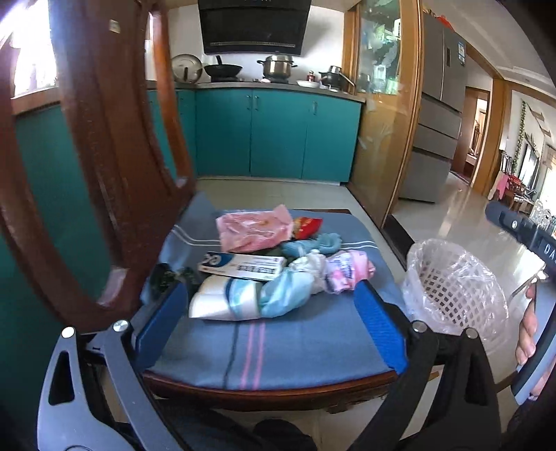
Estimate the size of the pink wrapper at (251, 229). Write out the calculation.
Physical size: about 14.2 cm
Opposite edges: (219, 235), (292, 223)
Size in pixels = sqrt((292 - 219)^2 + (235 - 223)^2) = 74 px
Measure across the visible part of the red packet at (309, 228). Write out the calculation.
Physical size: about 5.0 cm
Opposite edges: (293, 228), (319, 228)
Size in pixels = 319 - 293 = 26 px
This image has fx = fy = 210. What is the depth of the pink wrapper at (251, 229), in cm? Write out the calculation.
Depth = focal length * physical size / size in pixels = 210 * 14.2 / 74 = 40.3 cm
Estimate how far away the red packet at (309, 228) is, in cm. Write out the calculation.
Depth = focal length * physical size / size in pixels = 210 * 5.0 / 26 = 40.4 cm
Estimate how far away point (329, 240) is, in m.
0.408
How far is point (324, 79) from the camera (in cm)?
159.0
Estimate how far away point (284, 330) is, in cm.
26.1
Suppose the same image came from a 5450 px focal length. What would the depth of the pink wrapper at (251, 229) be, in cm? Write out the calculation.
Depth = focal length * physical size / size in pixels = 5450 * 14.2 / 74 = 1045.8 cm
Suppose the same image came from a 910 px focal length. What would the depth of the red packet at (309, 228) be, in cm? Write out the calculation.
Depth = focal length * physical size / size in pixels = 910 * 5.0 / 26 = 175.0 cm
